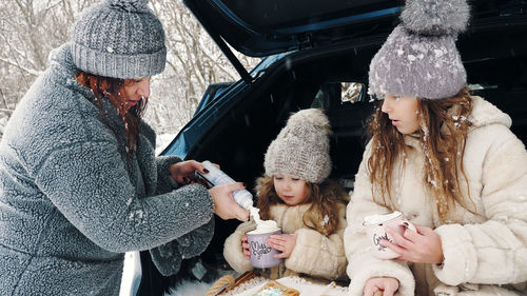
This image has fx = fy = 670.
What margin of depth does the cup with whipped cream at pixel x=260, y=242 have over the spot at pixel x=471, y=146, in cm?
27 cm.
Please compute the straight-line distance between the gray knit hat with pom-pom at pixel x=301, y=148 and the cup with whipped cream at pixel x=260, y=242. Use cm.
38 cm.
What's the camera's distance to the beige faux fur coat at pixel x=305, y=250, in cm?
195 cm.
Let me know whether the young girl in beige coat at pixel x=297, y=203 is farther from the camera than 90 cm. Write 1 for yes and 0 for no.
1
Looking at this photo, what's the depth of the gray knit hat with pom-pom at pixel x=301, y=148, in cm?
210 cm.
